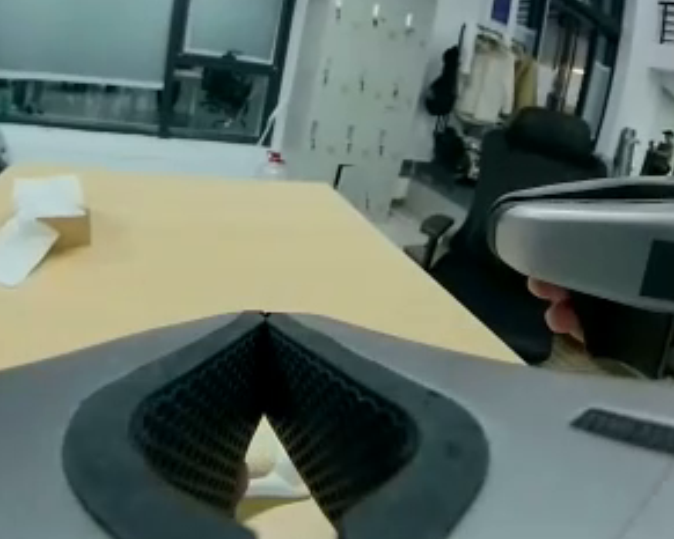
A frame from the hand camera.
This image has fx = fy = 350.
Could you estimate how far the surface at (533, 123) is from the camera, in m? Number only.
Answer:
1.25
From where this photo was taken, how far away is the surface at (318, 144), in m? Number only.
Answer:
2.24
In this picture, how far from the camera is the surface at (3, 190), in m? Number only.
Answer:
0.56
